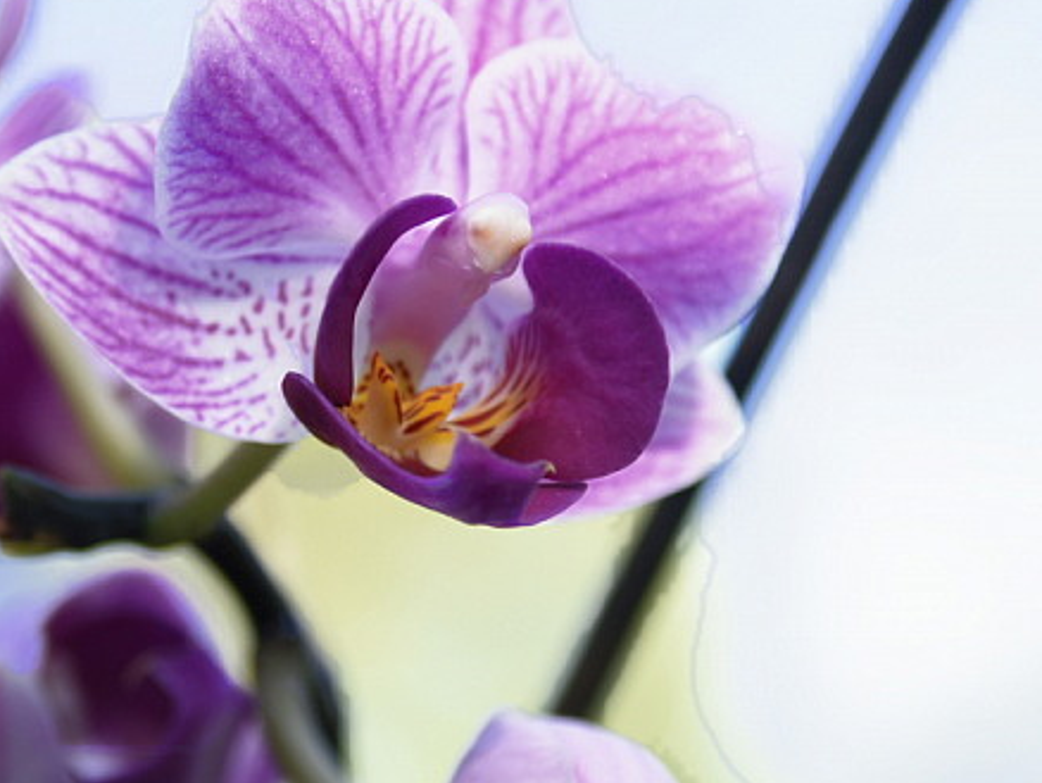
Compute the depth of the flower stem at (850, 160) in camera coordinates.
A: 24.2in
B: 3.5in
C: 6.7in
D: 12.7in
C
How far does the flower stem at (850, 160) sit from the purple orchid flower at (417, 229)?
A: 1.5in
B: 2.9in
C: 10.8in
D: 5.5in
A
